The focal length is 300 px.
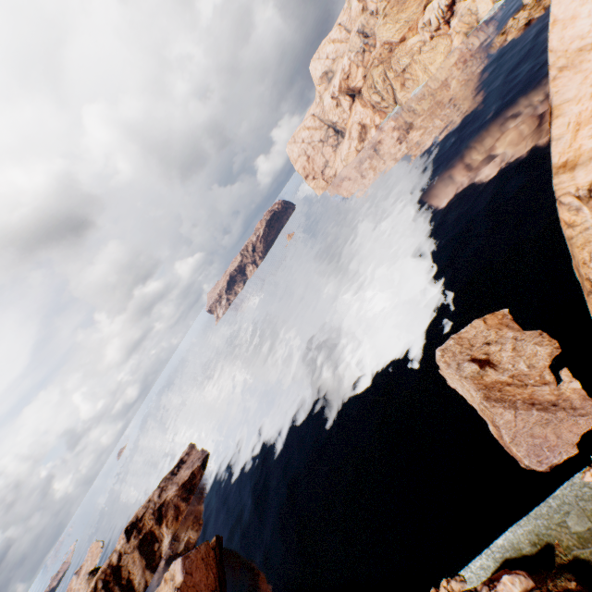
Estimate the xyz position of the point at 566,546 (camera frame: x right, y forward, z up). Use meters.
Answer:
(15.47, 16.92, -14.30)

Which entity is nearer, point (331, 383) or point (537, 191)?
point (537, 191)

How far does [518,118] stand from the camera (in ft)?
148

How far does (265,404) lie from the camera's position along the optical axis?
6488cm

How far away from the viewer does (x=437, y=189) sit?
54.2 meters

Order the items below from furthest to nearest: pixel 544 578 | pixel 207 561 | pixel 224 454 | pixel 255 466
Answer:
pixel 224 454 → pixel 255 466 → pixel 207 561 → pixel 544 578

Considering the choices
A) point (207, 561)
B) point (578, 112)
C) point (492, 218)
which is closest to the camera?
point (578, 112)

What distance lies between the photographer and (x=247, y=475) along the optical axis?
53.9 metres

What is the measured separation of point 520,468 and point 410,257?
1318 inches

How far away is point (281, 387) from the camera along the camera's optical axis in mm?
62750

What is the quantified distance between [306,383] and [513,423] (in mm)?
36061

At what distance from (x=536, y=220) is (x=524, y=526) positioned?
94.6 ft

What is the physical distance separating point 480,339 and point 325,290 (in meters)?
45.4

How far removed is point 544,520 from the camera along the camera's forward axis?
18656 mm

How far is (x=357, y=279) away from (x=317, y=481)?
121ft

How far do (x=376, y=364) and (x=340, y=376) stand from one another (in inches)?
302

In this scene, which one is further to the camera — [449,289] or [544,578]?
[449,289]

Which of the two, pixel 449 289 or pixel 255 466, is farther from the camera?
pixel 255 466

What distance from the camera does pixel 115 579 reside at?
6322 centimetres

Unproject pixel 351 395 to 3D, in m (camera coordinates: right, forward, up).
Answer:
(7.80, 41.94, -14.09)

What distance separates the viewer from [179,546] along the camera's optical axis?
61125 mm

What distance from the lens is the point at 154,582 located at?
61.5 metres

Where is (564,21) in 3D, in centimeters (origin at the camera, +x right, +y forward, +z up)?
(1732, 1908, 1768)
